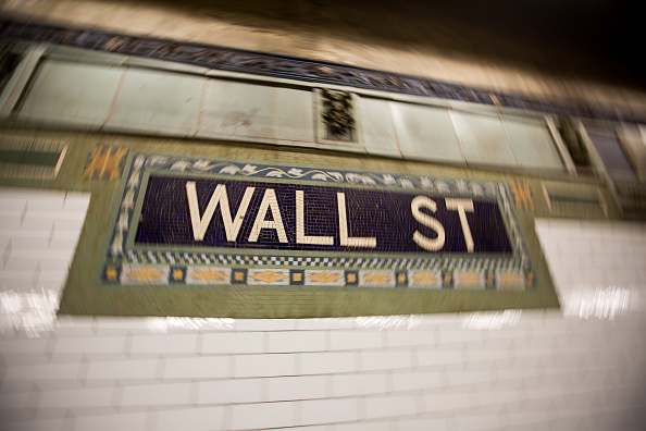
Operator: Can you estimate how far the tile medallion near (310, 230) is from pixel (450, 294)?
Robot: Approx. 16.9 in
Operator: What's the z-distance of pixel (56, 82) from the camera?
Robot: Approx. 41.9 in
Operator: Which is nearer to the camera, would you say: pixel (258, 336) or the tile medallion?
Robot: Pixel (258, 336)
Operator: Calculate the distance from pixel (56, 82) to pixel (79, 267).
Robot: Approx. 24.8 in
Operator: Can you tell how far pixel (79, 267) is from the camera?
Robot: Approx. 32.7 in
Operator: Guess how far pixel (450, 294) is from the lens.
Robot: Approx. 37.7 in
